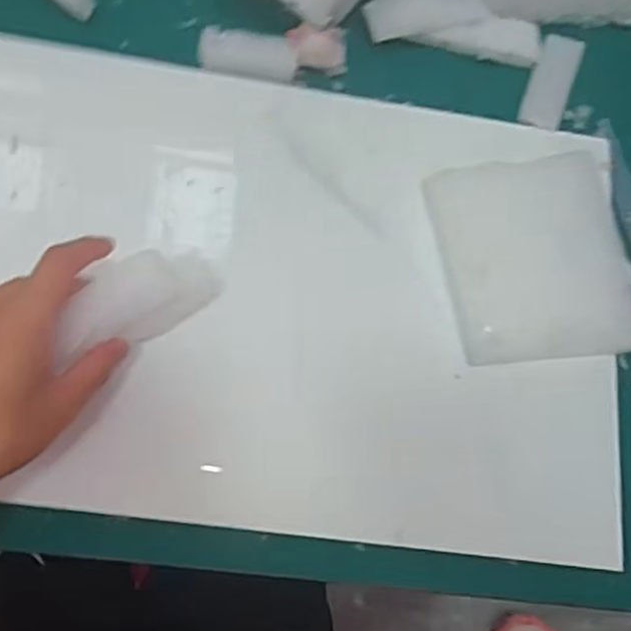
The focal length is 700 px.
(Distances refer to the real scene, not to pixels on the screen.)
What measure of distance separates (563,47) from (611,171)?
0.329ft

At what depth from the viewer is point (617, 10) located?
59.0cm

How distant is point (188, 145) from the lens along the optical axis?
47.1 centimetres

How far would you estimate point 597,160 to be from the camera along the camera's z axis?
1.745 ft

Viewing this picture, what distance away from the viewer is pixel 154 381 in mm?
412

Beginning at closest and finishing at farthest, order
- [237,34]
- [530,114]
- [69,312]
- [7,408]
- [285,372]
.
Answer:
[7,408]
[69,312]
[285,372]
[237,34]
[530,114]

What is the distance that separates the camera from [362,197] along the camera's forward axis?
489mm

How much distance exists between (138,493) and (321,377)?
0.135 meters

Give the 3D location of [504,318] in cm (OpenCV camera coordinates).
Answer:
(11.3, 0.5, 46.4)

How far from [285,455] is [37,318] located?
17.2 centimetres

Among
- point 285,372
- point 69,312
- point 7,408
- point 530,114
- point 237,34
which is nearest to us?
point 7,408

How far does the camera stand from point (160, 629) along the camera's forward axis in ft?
1.684

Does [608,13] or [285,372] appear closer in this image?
[285,372]

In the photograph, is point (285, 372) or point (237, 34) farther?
point (237, 34)

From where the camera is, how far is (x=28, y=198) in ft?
1.406

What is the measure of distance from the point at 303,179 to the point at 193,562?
0.261 metres

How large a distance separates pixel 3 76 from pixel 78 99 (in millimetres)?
51

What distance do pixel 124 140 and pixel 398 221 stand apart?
18.8 cm

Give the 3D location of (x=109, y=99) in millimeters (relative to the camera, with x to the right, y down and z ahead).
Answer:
(-140, -140, 469)

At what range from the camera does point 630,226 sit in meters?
0.541

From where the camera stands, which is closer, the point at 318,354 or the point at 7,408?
the point at 7,408

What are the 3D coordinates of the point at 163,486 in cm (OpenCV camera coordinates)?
(-9.3, 10.5, 40.4)

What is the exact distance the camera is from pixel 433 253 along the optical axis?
480 millimetres
